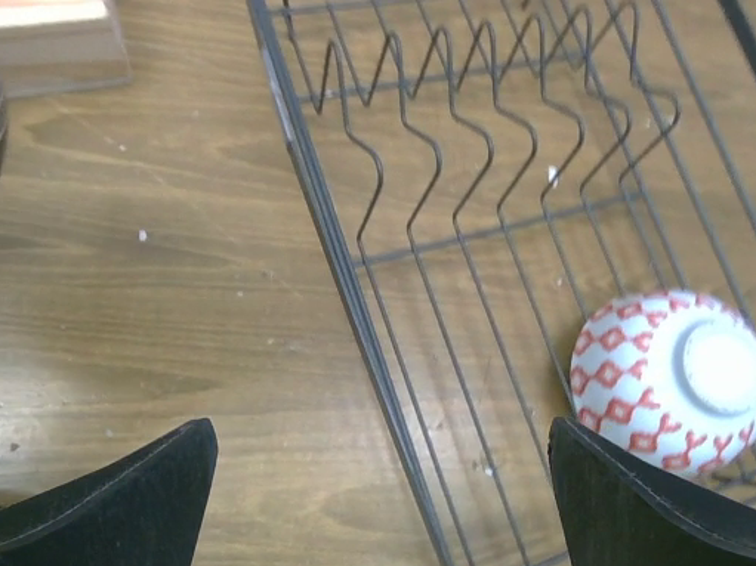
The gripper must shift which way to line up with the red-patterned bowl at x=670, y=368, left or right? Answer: right
